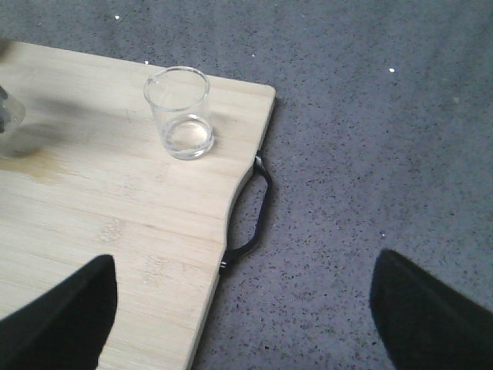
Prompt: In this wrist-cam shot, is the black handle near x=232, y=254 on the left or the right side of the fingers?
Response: Left for the black handle near x=232, y=254.

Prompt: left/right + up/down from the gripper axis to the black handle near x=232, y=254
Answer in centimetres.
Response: Shift 1 centimeter to the left and 8 centimeters down.

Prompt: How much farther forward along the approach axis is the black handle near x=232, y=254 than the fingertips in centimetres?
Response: About 14 centimeters, forward only.

